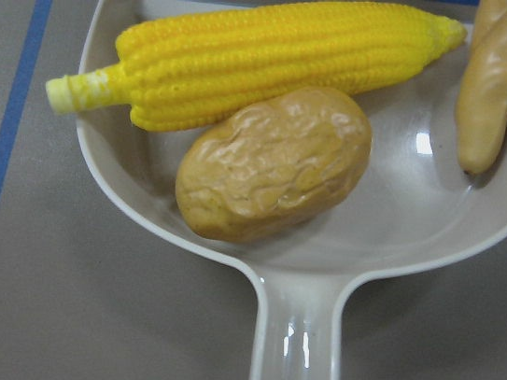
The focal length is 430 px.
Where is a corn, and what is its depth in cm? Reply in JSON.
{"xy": [189, 69], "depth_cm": 17.9}
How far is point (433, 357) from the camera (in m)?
0.215
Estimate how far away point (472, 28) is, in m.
0.229
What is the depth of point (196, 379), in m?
0.212
